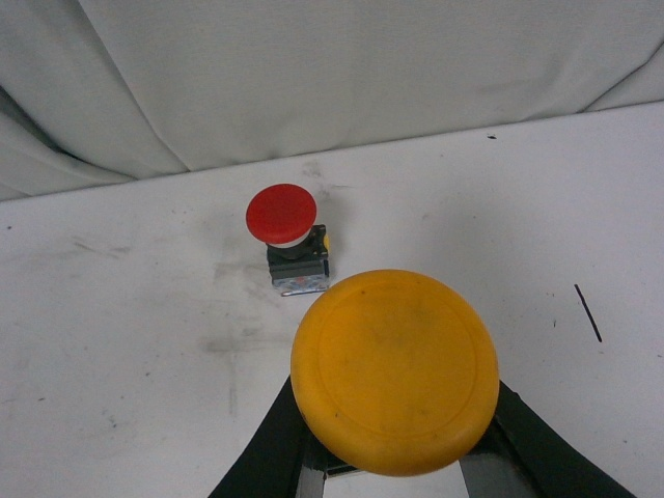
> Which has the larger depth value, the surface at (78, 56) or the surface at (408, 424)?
surface at (78, 56)
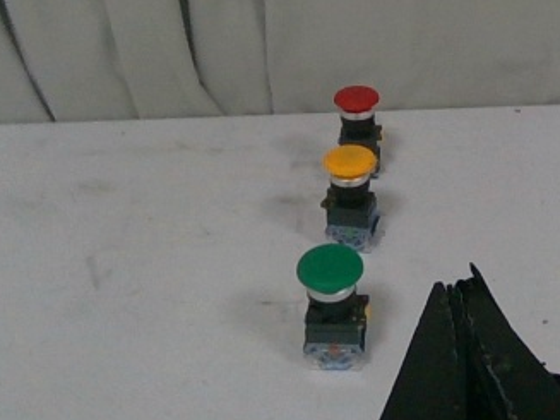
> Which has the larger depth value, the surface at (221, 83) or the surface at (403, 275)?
surface at (221, 83)
